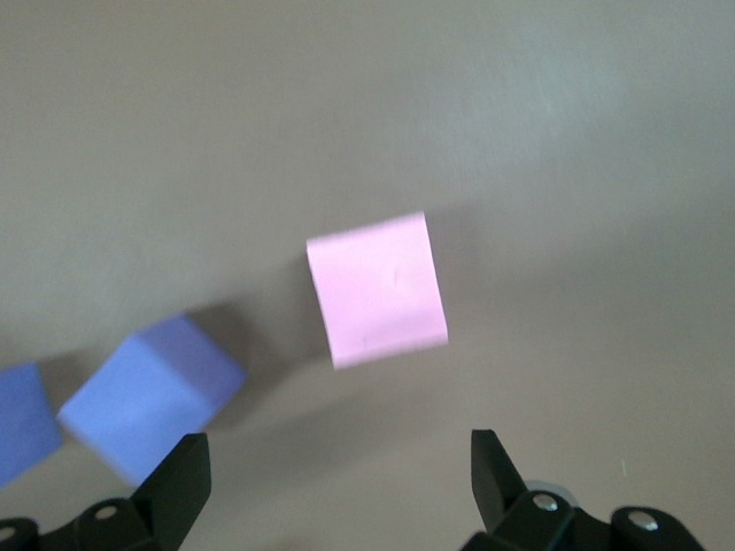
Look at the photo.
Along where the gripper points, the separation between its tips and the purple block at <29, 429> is 0.105 meters.
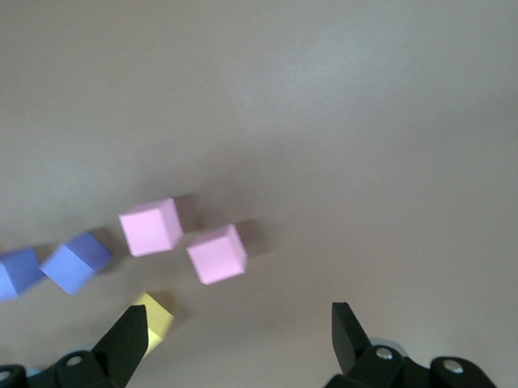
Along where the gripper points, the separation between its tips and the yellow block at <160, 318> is 0.331 meters.
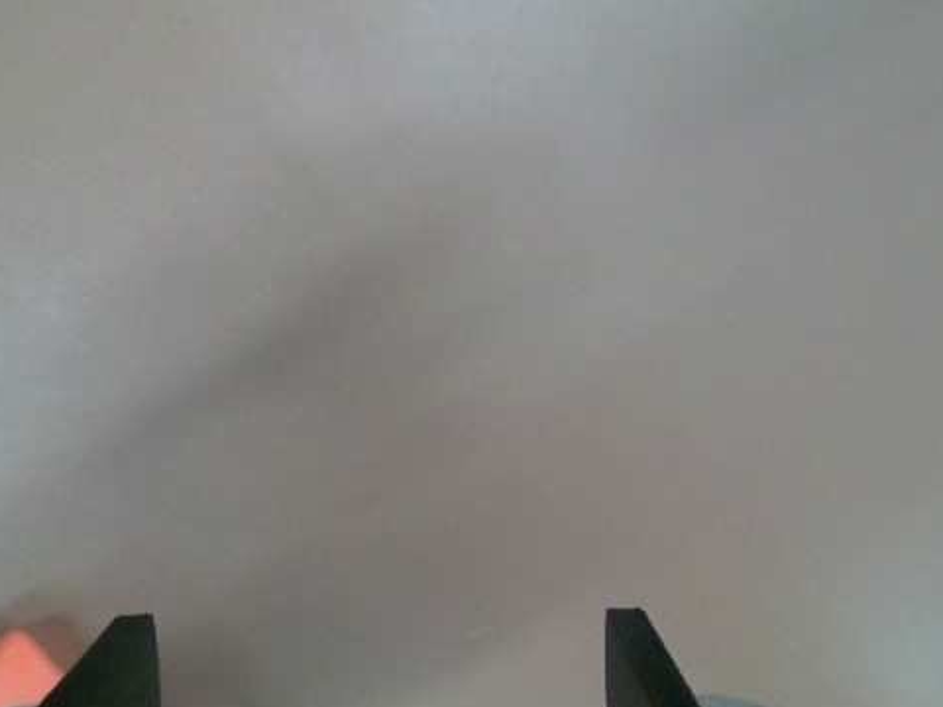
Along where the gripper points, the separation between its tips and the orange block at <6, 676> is 0.263 meters.
